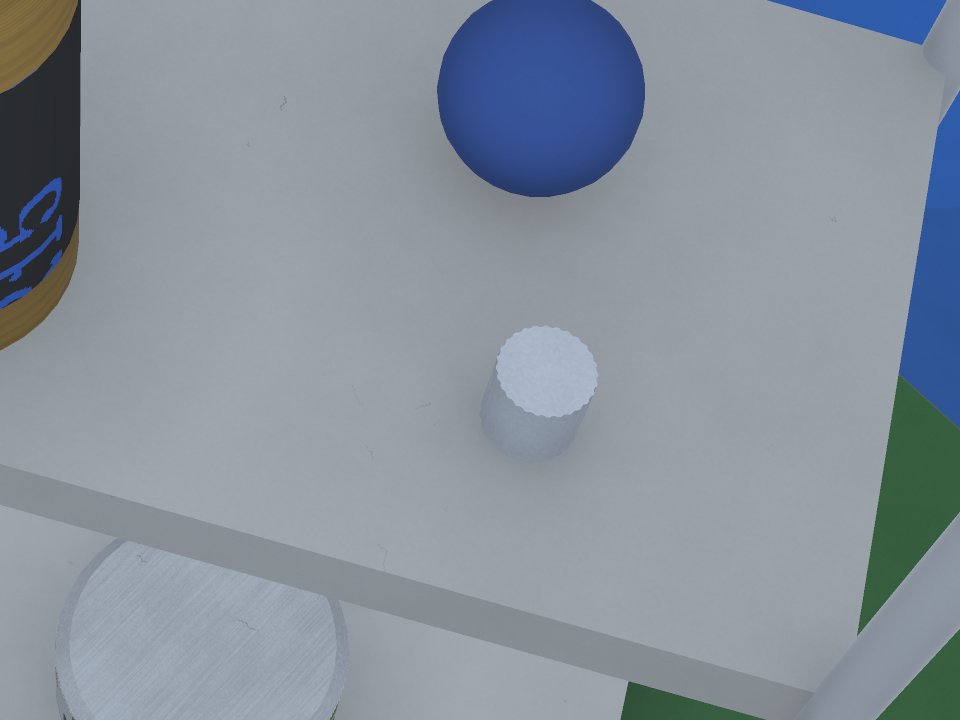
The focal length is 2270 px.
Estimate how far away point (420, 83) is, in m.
0.456
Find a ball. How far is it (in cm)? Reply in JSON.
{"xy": [541, 94], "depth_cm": 41.6}
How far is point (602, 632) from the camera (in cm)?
40.6
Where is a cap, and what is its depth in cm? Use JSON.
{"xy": [538, 394], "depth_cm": 40.5}
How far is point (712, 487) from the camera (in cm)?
42.3
